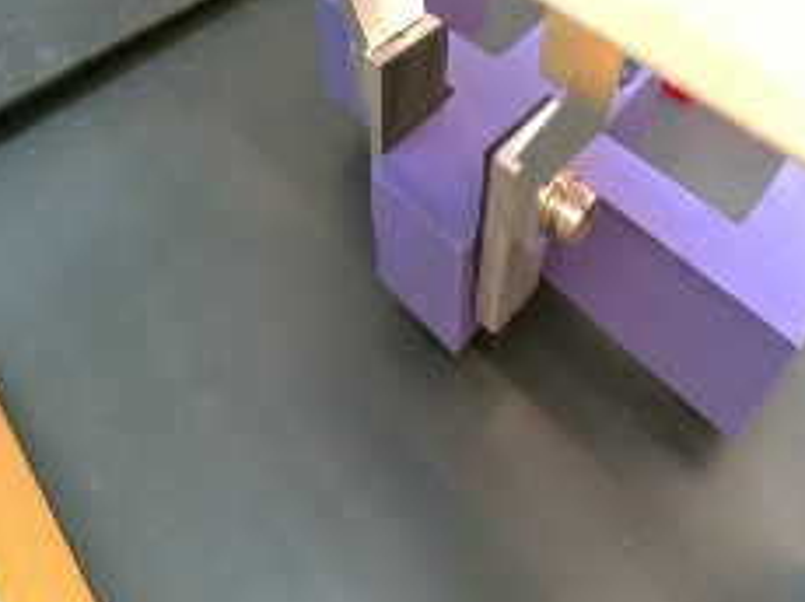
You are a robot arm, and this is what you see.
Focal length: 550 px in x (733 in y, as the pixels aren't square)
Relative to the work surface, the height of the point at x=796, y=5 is 0.095 m.
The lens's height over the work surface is 0.125 m.
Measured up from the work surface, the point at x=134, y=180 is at 0.000 m.
